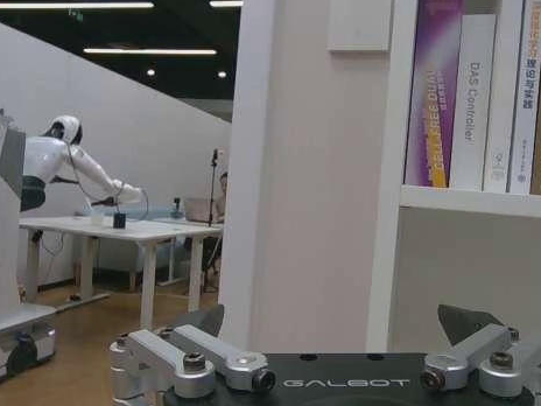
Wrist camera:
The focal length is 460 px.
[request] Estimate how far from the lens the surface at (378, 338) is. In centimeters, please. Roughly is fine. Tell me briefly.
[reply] Looking through the camera, the surface at (378, 338) is about 38cm away.
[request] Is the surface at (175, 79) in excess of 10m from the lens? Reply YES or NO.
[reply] NO
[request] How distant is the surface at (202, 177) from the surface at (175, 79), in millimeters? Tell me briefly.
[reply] Measured in 3D, the distance from the surface at (175, 79) to the surface at (202, 177) is 1499mm.
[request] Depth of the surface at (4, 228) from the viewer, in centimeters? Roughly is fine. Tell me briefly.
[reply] The surface at (4, 228) appears at a camera distance of 227cm.
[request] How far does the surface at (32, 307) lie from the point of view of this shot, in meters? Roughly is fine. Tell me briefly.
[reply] Measured from the camera, the surface at (32, 307) is 2.59m away.
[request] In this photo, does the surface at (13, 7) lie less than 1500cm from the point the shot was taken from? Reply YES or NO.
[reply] YES
